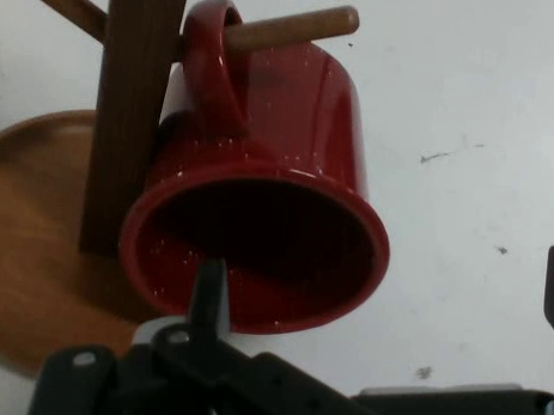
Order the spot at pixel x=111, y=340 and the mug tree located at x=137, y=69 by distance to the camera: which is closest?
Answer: The mug tree located at x=137, y=69.
